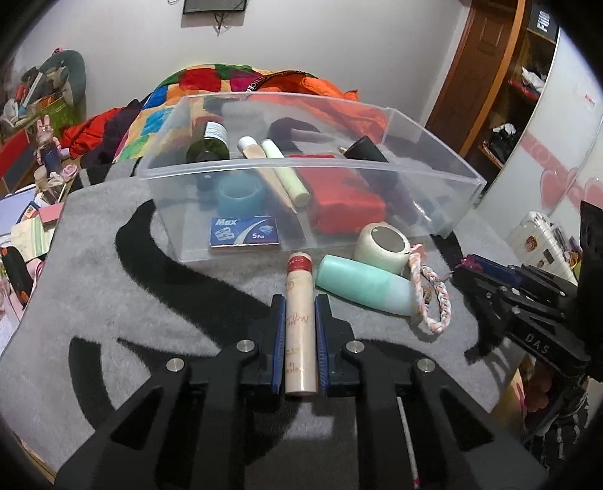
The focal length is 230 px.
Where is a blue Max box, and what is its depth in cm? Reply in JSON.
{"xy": [229, 232], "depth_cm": 13.3}
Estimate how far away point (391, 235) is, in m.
0.158
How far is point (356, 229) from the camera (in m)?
0.164
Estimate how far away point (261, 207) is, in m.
0.125
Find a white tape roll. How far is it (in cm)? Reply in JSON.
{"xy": [381, 245], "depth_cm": 15.0}
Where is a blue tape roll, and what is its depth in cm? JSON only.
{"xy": [239, 191], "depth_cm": 11.1}
